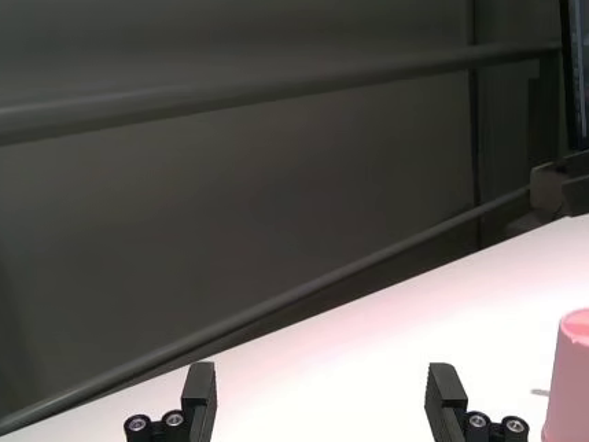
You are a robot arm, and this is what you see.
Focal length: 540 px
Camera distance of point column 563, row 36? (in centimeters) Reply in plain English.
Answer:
Measured from the camera, point column 563, row 36 is 100.8 cm away.
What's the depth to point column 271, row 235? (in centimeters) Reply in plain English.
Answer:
From the viewpoint of this photo, point column 271, row 235 is 110.7 cm away.
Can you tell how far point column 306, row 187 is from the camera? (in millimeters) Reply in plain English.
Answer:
From the lens, point column 306, row 187 is about 1150 mm away.
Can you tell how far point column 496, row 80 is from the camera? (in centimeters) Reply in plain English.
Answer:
The estimated depth of point column 496, row 80 from the camera is 153.7 cm.
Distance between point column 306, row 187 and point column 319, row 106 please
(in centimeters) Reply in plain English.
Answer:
Measured point to point, point column 306, row 187 and point column 319, row 106 are 17.3 cm apart.
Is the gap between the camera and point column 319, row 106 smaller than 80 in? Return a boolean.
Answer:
true
